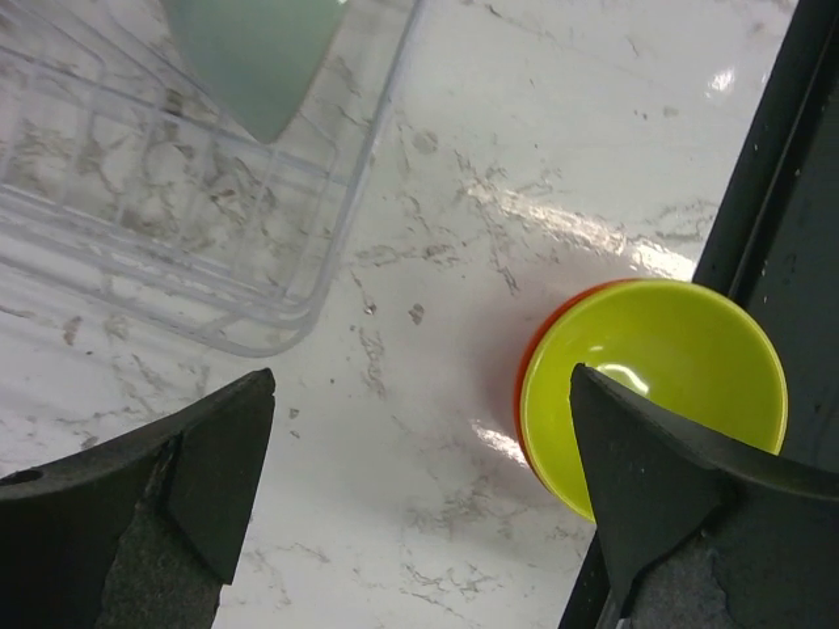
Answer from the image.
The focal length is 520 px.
(1) from the fingertips, is the lime green bowl at (674, 341) under 10 cm away
(A) Yes (B) No
Solution: (B)
(2) Distance between end-effector fingertips and the red bowl at (519, 380)?
(A) 9.4 cm (B) 14.4 cm (C) 6.1 cm
Solution: (A)
(3) Still short of the dish rack at (144, 206) after the jaws advance 10 cm straight ahead?
(A) No (B) Yes
Solution: (B)
